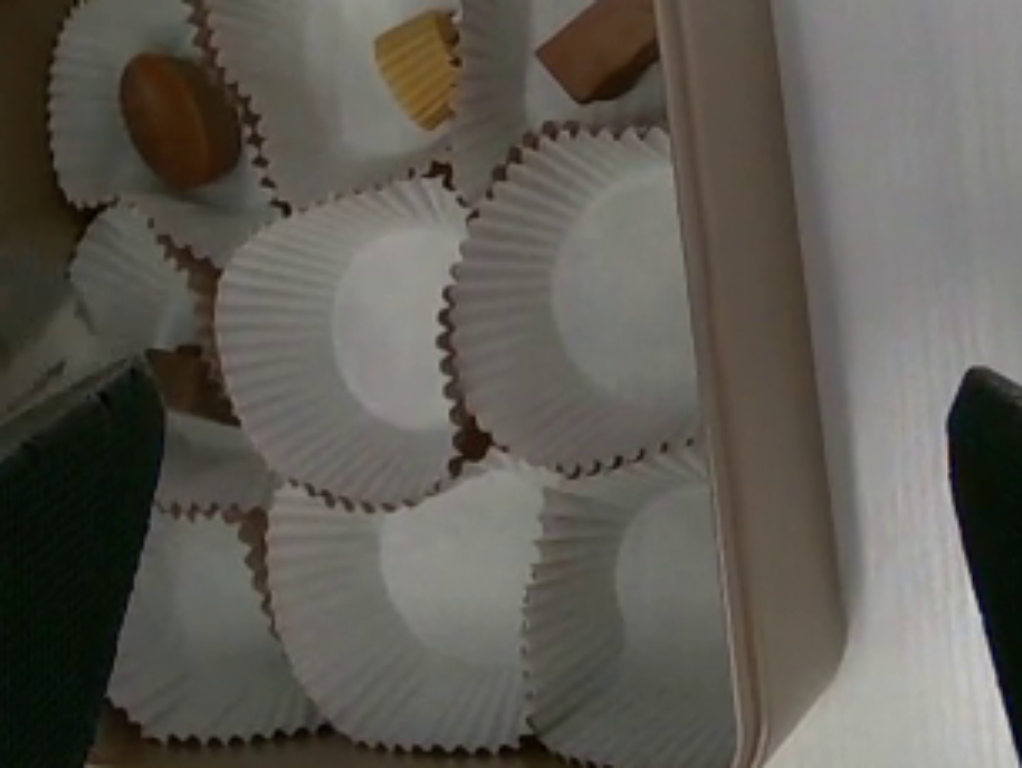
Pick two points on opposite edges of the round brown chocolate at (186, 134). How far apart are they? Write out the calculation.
Actual span ≈ 3.6 cm
Edges: (147, 56), (210, 182)
Span in the image = √((210 − 147)² + (182 − 56)²) = 141 px
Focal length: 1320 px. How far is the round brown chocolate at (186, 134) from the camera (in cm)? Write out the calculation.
Distance from the camera = focal length × actual span / span in the image = 1320 × 3.6 / 141 = 33.7 cm
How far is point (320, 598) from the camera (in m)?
0.315
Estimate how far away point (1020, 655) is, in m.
0.126
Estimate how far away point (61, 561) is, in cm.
12.1
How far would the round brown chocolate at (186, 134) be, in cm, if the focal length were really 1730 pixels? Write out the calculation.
Distance from the camera = focal length × actual span / span in the image = 1730 × 3.6 / 141 = 44.2 cm
